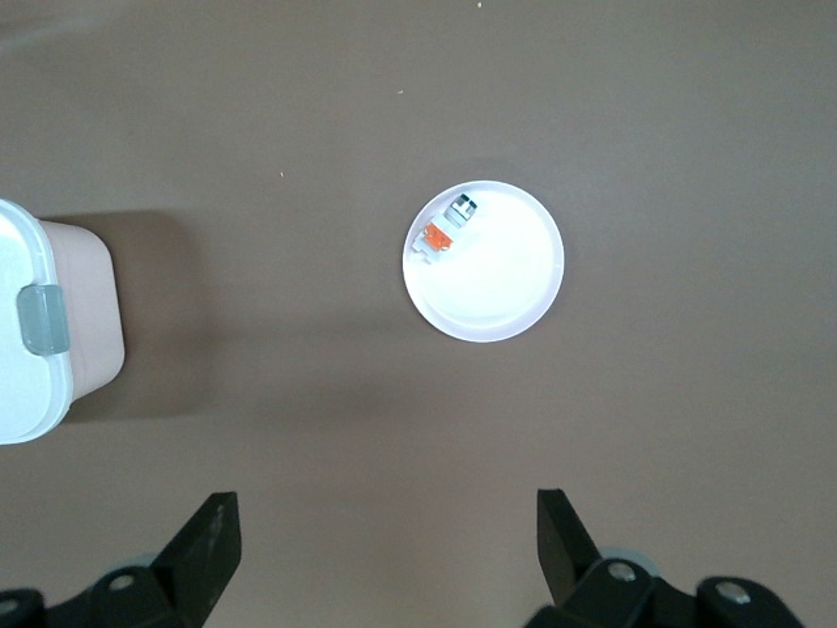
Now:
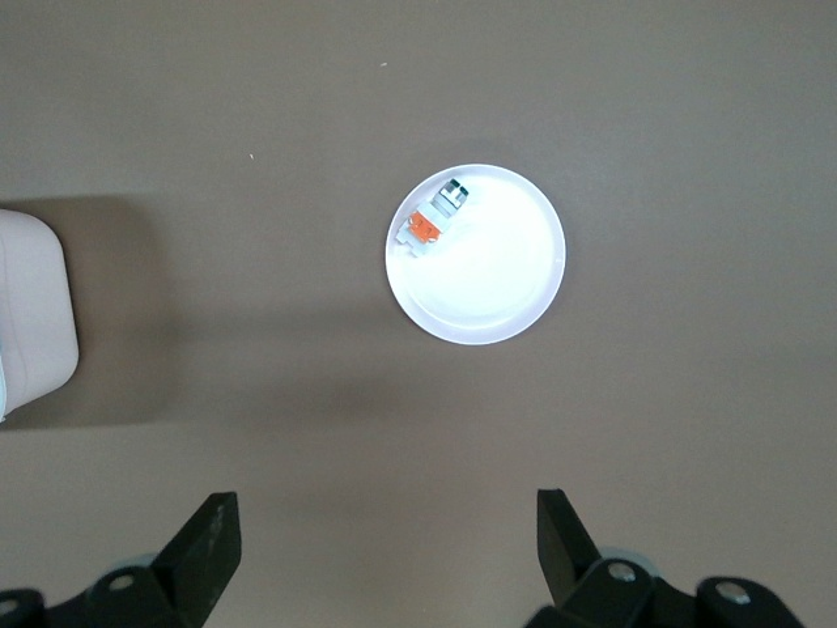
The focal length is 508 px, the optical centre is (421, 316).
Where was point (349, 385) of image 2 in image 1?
[370, 379]
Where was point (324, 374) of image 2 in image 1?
[347, 370]
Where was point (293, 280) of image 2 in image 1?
[319, 285]
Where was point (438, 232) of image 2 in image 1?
[450, 241]
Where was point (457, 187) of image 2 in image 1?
[466, 201]
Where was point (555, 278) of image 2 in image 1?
[554, 281]
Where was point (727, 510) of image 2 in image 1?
[714, 492]
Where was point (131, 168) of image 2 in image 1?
[174, 185]
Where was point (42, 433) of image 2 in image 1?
[90, 425]
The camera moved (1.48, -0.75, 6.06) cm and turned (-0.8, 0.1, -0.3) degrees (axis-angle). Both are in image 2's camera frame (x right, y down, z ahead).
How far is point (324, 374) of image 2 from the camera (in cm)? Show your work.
Same point in image 1: (347, 370)
Lens distortion: small
Corrected for the turn = (347, 370) rotated by (0.8, -0.1, 0.3) degrees = (346, 362)
Disparity in x = 346 - 324 = 22 px
Pixels from centre = 346 - 421 = -75 px
Depth = (focal length × move right - pixels from centre × move ahead) / disparity = (508 × 1.48 - (-75) × 6.06) / 22 = (751.84 - (-454.5)) / 22 = 1206.34 / 22 = 54.8 cm
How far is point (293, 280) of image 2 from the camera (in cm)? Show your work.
Same point in image 1: (319, 285)
Lens distortion: small
Corrected for the turn = (319, 285) rotated by (0.8, -0.1, 0.3) degrees = (318, 277)
Disparity in x = 318 - 293 = 25 px
Pixels from centre = 318 - 421 = -103 px
Depth = (focal length × move right - pixels from centre × move ahead) / disparity = (508 × 1.48 - (-103) × 6.06) / 25 = (751.84 - (-624.18)) / 25 = 1376.02 / 25 = 55.0 cm
